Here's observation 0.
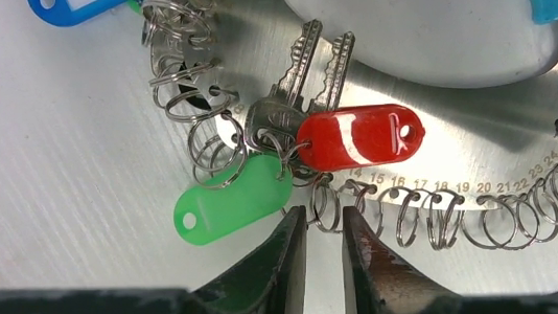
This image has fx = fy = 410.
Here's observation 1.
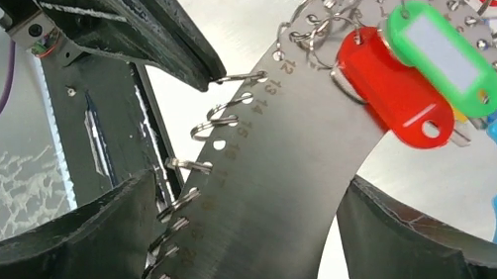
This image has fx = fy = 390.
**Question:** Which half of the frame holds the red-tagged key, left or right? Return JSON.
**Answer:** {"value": "right"}

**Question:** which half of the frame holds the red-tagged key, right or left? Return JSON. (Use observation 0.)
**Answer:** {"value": "right"}

